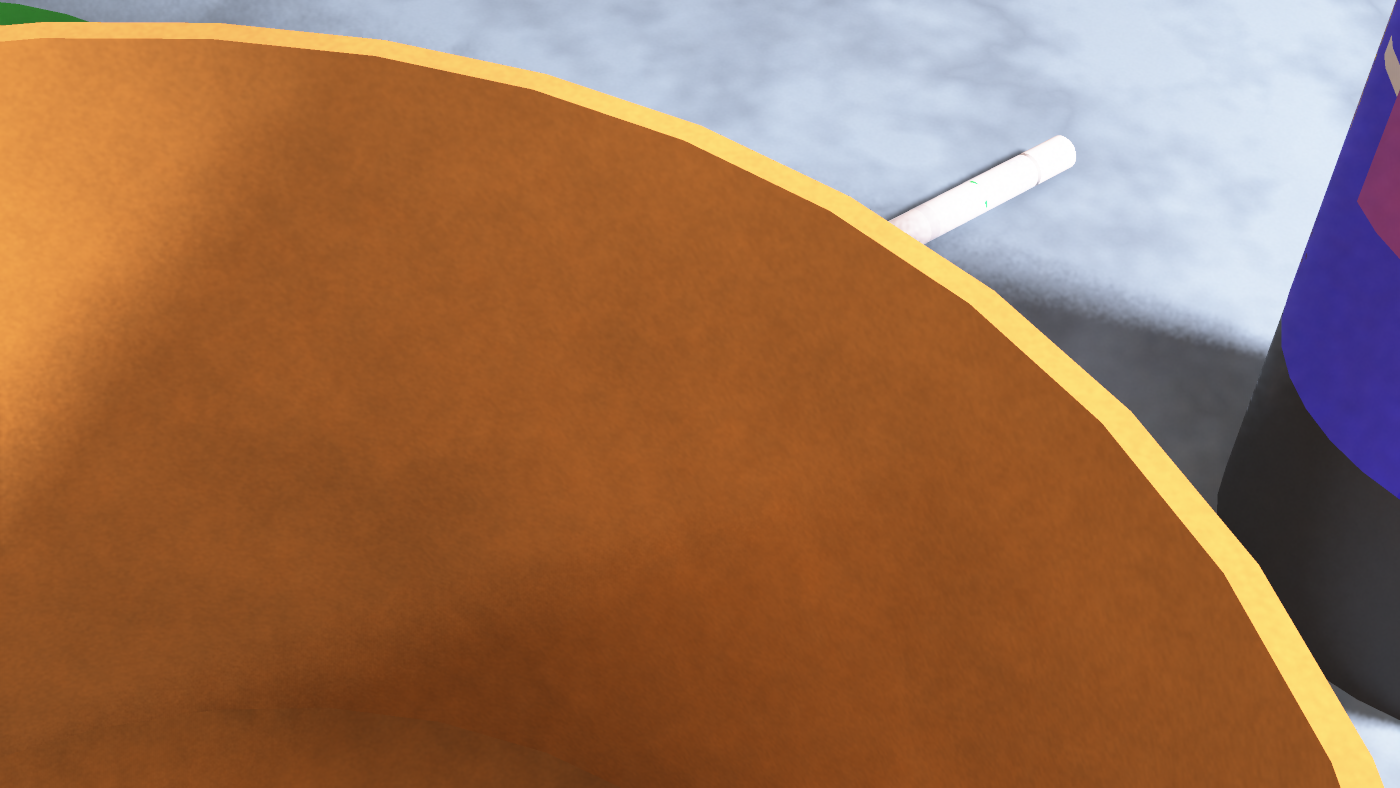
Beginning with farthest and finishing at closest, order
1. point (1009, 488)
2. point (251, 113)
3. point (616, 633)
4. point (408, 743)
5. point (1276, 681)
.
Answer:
point (408, 743), point (616, 633), point (251, 113), point (1009, 488), point (1276, 681)

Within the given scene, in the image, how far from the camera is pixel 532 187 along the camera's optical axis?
0.179 metres

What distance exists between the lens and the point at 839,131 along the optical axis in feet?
1.193

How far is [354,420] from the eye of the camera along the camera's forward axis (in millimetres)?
209

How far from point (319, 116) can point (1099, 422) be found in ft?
0.288

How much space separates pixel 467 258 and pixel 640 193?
26 mm

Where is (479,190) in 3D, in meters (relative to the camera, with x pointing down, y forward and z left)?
(-0.021, 0.181, 0.023)

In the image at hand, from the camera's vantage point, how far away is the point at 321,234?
19.0cm

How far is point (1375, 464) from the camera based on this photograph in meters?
0.239

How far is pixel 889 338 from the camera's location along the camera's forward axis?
0.525 feet

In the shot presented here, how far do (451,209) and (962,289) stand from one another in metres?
0.060

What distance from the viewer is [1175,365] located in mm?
315

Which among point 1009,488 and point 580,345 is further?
point 580,345

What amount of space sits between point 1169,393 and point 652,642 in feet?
0.437

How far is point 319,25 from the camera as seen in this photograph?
0.385m

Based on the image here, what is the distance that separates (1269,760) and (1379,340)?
0.122 meters

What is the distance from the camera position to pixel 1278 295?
33.1cm

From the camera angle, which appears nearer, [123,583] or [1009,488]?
[1009,488]

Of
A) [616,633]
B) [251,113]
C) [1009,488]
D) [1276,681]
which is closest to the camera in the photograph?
[1276,681]

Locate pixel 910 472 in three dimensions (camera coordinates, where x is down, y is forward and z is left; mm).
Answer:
(8, 167, -20)

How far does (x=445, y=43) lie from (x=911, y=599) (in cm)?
24.1

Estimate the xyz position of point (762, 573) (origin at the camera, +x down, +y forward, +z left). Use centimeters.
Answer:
(2.0, 19.5, -0.7)

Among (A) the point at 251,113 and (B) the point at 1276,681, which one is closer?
(B) the point at 1276,681
